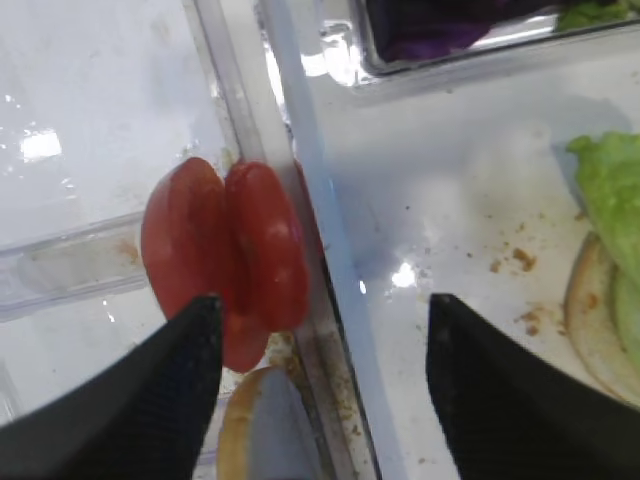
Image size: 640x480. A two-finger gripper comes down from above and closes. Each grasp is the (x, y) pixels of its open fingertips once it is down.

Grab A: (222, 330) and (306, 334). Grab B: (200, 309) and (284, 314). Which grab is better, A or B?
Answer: A

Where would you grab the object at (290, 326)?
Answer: [[177, 149], [282, 354]]

